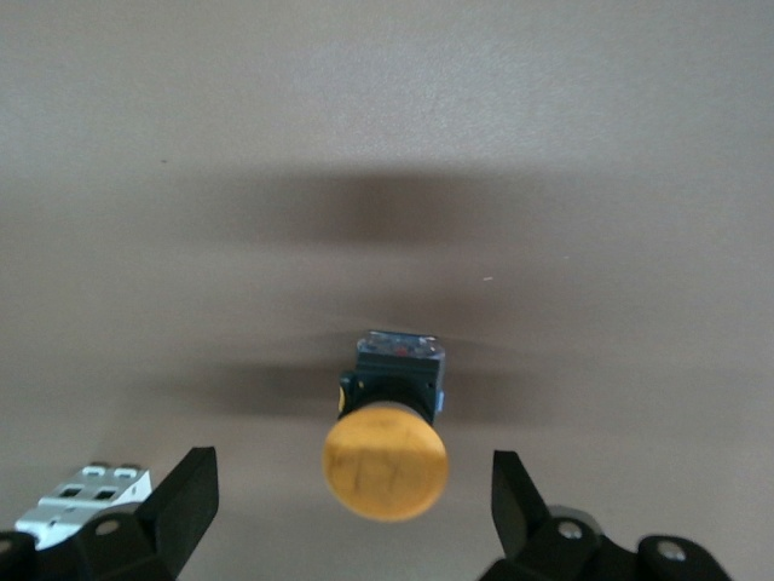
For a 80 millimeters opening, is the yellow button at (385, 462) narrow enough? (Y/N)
Y.
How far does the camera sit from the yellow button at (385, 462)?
13.8 centimeters.
